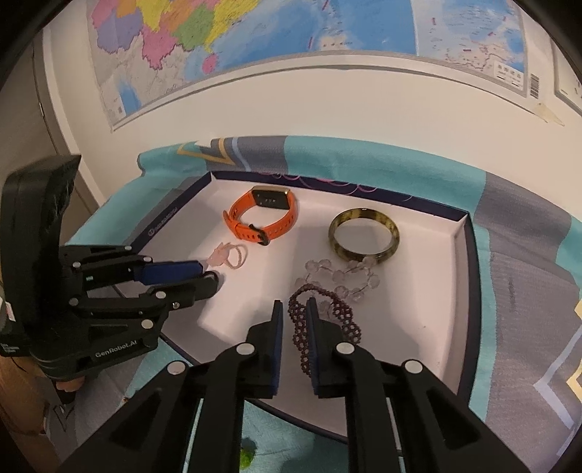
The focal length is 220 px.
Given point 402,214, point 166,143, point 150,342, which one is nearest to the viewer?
point 150,342

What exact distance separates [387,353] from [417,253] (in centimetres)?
9.0

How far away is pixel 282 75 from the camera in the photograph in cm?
21.5

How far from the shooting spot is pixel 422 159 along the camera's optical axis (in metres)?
0.20

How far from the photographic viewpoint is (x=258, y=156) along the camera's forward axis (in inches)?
11.74

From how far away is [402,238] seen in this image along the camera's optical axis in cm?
17.9

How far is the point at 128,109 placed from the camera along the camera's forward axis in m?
0.36

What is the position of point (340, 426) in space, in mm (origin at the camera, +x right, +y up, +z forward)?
(27, -100, 96)

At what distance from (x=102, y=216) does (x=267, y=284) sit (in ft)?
1.36

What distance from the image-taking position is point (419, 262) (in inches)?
6.36

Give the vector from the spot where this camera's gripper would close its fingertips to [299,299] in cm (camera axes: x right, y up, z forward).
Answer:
(0.4, 0.6, 1.1)

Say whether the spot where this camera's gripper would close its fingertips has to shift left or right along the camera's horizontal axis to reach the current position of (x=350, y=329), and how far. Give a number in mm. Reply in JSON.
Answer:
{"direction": "right", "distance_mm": 36}

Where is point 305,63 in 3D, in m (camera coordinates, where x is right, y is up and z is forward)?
(0.015, 0.220, 0.192)

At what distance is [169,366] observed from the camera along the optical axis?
63 mm

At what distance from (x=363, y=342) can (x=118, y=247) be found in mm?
206

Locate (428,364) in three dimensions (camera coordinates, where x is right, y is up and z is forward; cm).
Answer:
(8.7, -7.2, 11.0)

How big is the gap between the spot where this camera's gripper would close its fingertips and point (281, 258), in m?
0.07

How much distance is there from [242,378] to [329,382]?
30 millimetres

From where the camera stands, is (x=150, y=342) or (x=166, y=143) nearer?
(x=150, y=342)

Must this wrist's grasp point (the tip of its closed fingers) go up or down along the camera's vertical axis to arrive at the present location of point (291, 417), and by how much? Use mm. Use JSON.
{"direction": "down", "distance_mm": 43}

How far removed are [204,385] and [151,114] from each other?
527 millimetres

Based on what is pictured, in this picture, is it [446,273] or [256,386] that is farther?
[446,273]

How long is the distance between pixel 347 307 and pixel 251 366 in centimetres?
8.0

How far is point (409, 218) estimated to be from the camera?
0.18 meters

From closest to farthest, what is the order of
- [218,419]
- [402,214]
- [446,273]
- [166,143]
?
[218,419] < [446,273] < [402,214] < [166,143]

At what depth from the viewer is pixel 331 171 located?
0.26m

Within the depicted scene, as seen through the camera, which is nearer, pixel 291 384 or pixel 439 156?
pixel 291 384
